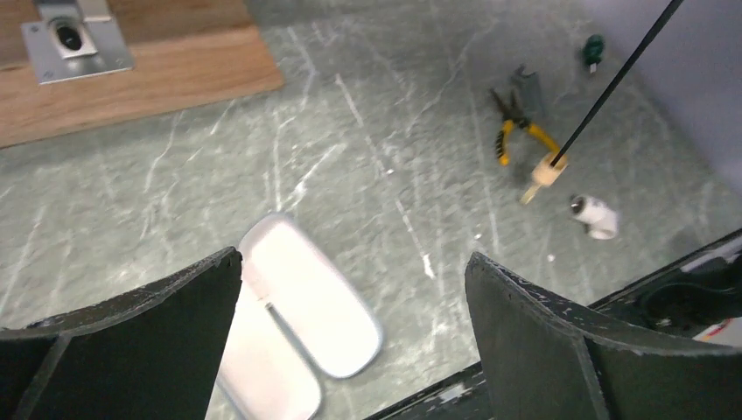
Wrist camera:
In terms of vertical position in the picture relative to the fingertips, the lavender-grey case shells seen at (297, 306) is further down.
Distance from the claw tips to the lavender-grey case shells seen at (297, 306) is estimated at 26.6 centimetres.
